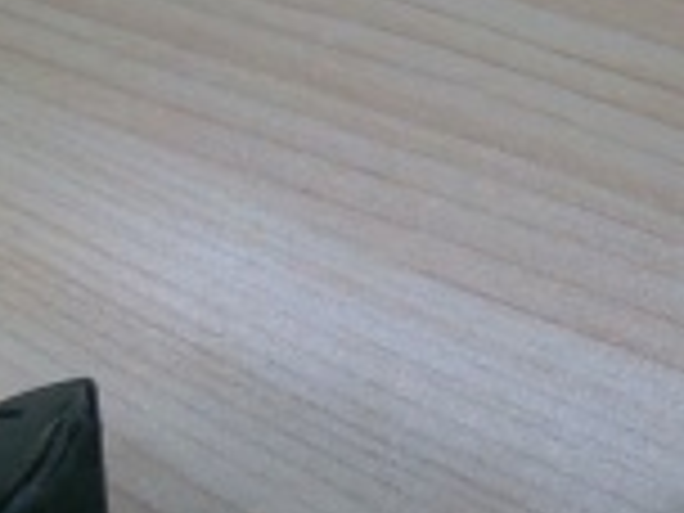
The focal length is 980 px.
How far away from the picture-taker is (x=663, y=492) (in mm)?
112

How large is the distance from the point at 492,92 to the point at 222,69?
0.133 ft

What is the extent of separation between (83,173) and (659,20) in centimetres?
9.1

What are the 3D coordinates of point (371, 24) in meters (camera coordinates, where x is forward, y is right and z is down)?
(0.157, 0.005, -0.036)

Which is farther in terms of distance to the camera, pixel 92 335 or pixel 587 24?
pixel 587 24

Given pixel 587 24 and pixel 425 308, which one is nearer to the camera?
pixel 425 308

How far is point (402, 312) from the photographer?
127 mm

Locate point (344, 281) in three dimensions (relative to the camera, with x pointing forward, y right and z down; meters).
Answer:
(0.129, 0.000, 0.004)

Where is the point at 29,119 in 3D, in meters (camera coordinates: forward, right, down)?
(0.147, -0.046, -0.020)

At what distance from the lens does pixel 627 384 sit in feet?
0.394

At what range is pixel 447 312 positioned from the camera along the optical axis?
0.415ft

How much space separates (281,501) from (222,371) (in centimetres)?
1.9

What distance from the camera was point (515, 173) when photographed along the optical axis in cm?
13.9

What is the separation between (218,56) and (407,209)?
41 millimetres

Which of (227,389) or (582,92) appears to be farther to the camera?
(582,92)

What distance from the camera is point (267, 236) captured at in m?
0.134

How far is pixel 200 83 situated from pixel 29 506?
91 millimetres

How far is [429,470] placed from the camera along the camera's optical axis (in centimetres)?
11.4

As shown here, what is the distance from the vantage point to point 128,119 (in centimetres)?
14.6

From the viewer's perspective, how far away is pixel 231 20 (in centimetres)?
15.8

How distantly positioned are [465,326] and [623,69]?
52 millimetres

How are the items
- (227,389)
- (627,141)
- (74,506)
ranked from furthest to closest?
(627,141), (227,389), (74,506)

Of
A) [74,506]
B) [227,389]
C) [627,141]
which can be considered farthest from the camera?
[627,141]
